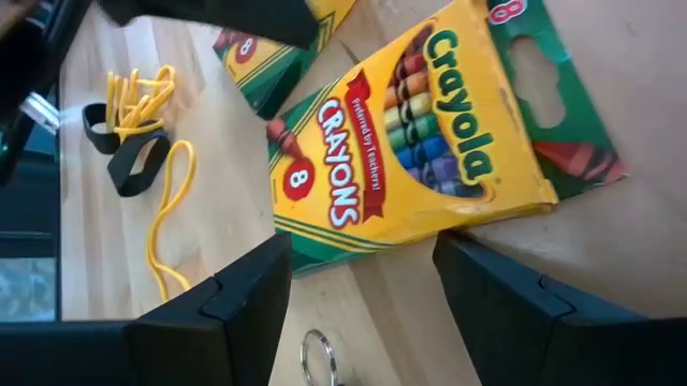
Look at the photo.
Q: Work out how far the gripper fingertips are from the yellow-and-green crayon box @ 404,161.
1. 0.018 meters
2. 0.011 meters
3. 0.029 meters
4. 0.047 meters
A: 3
